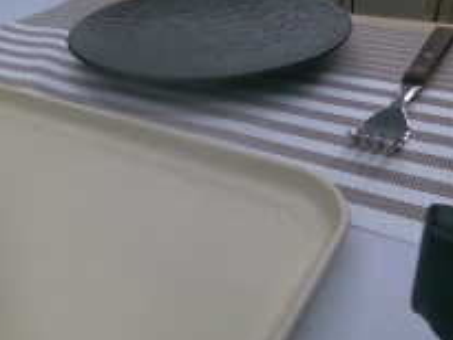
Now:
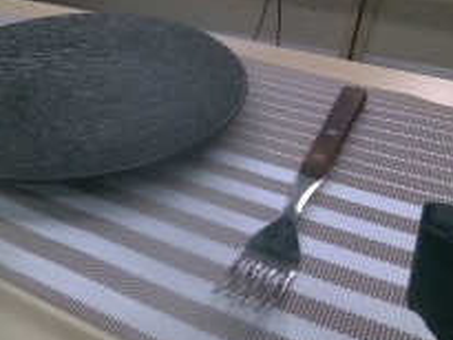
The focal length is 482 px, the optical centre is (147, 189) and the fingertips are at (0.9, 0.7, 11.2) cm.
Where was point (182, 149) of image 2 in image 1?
[303, 60]
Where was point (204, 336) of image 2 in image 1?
[338, 172]
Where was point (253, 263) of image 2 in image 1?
[370, 134]
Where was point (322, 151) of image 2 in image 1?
[421, 65]
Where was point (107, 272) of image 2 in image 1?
[254, 141]
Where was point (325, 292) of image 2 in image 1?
[434, 149]
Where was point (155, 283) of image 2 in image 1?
[294, 146]
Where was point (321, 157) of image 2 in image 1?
[420, 69]
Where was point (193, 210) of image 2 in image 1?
[315, 108]
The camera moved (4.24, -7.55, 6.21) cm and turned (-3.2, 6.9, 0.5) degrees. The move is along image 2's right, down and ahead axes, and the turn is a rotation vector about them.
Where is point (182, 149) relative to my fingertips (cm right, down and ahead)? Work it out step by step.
Same point in image 1: (303, 60)
Lens distortion: small
Without the rotation = (303, 60) rotated by (3.2, -6.9, -0.5) degrees = (242, 34)
Parallax in y = 34 - 149 = -115 px
Pixels from centre = 34 - 189 = -155 px
Depth = (focal length * move down - pixels from centre * move ahead) / parallax = (482 * (-7.55) - (-155) * 6.21) / (-115) = (-3639.1 - (-962.55)) / (-115) = -2676.55 / (-115) = 23.3 cm
Right of the camera = (x - centre x) * depth / focal length = (182 - 147) * 23.3 / 482 = 1.7 cm
Down from the camera = (y - centre y) * depth / focal length = (149 - 189) * 23.3 / 482 = -1.9 cm
Offset = (right, down, depth) - fingertips = (1.7, -1.9, 23.3) - (0.9, 0.7, 11.2) = (0.8, -2.6, 12.1) cm
Is that point where the fingertips would close? no
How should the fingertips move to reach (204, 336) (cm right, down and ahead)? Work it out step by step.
Same point in image 1: (338, 172)
Lens distortion: small
Without the rotation = (338, 172) rotated by (3.2, -6.9, -0.5) degrees = (274, 145)
Parallax in y = 145 - 336 = -191 px
Pixels from centre = 145 - 189 = -44 px
Depth = (focal length * move down - pixels from centre * move ahead) / parallax = (482 * (-7.55) - (-44) * 6.21) / (-191) = (-3639.1 - (-273.24)) / (-191) = -3365.86 / (-191) = 17.6 cm
Right of the camera = (x - centre x) * depth / focal length = (204 - 147) * 17.6 / 482 = 2.1 cm
Down from the camera = (y - centre y) * depth / focal length = (336 - 189) * 17.6 / 482 = 5.4 cm
Offset = (right, down, depth) - fingertips = (2.1, 5.4, 17.6) - (0.9, 0.7, 11.2) = (1.2, 4.7, 6.4) cm
Is that point where the fingertips would close? no
